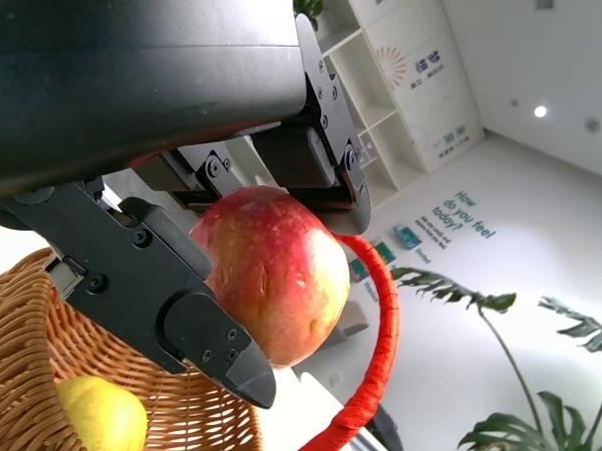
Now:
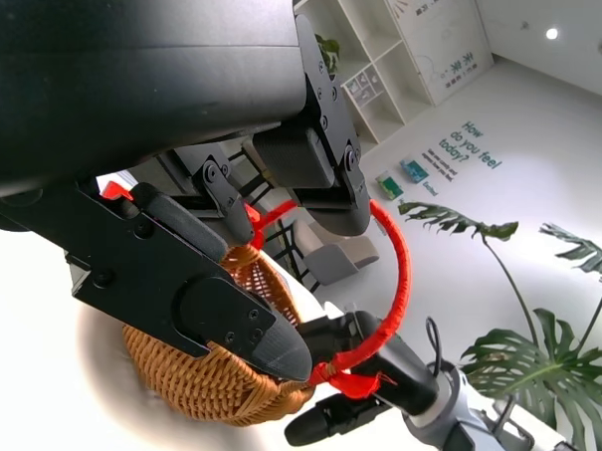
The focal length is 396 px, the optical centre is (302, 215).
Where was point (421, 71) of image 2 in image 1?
[415, 140]
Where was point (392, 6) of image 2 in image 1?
[388, 79]
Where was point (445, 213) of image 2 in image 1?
[439, 281]
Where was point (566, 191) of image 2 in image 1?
[563, 265]
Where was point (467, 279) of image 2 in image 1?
[462, 354]
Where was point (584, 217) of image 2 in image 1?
[583, 292]
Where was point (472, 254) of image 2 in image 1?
[467, 326]
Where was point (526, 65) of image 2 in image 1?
[517, 139]
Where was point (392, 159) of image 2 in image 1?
[385, 225]
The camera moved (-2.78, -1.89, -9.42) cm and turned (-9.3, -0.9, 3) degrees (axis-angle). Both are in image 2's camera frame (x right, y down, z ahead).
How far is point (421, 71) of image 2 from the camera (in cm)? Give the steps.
Match in image 1: (415, 140)
Lens distortion: small
Without the rotation = (415, 140) rotated by (9.3, 0.9, -3) degrees = (421, 64)
Shift in y = 64 - 71 = -7 px, too small to triangulate
Depth by eye ≈ 382.7 cm
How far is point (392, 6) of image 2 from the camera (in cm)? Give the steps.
Match in image 1: (388, 79)
Lens distortion: small
Without the rotation = (388, 79) rotated by (9.3, 0.9, -3) degrees = (392, -3)
Shift in y = -3 - 6 = -9 px, too small to triangulate
Depth by eye ≈ 340.7 cm
